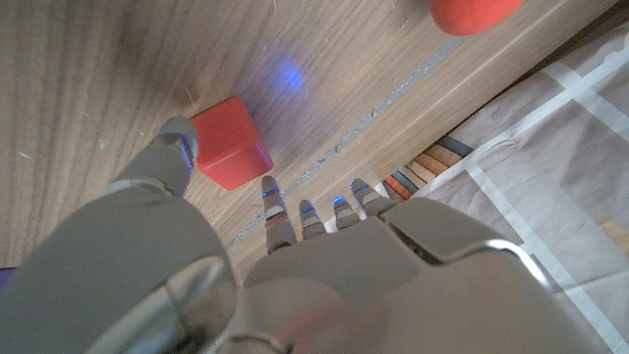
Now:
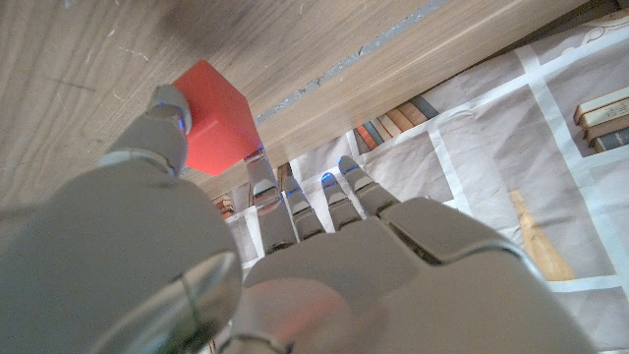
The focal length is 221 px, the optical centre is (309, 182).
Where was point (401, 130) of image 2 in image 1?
[435, 174]
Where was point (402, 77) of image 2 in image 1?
[422, 124]
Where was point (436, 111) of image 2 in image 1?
[470, 148]
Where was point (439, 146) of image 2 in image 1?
[485, 183]
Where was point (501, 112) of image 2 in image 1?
[551, 134]
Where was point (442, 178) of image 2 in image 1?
[501, 219]
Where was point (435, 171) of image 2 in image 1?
[489, 212]
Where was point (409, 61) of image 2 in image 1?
[426, 108]
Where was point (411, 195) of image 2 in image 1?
hidden
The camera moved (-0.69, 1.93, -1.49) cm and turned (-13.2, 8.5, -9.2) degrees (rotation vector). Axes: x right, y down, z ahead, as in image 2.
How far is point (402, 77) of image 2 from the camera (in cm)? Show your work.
Match in image 1: (422, 124)
Lens distortion: small, but non-square pixels can throw off triangulation
Estimated depth ≈ 35.3 cm
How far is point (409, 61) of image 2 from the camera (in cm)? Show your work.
Match in image 1: (426, 108)
Lens distortion: small, but non-square pixels can throw off triangulation
Estimated depth ≈ 31.4 cm
